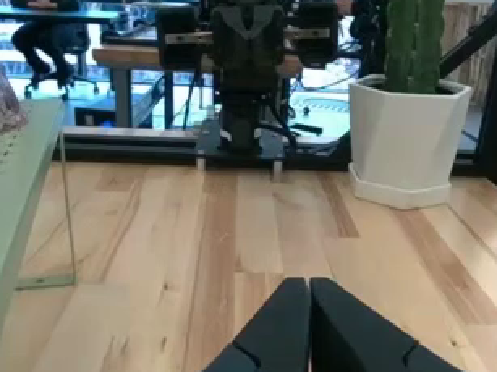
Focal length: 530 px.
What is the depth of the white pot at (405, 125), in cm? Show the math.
Physical span ~ 14.2 cm
Edges: (399, 208), (410, 93)
Span in pixels = sqrt((410 - 399)**2 + (208 - 93)**2) = 116 px
Distance from the camera = focal length * physical span / span in pixels = 530 * 14.2 / 116 = 64.9 cm
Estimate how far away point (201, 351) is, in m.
0.384
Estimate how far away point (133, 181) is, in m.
0.700
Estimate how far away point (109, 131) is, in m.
0.852
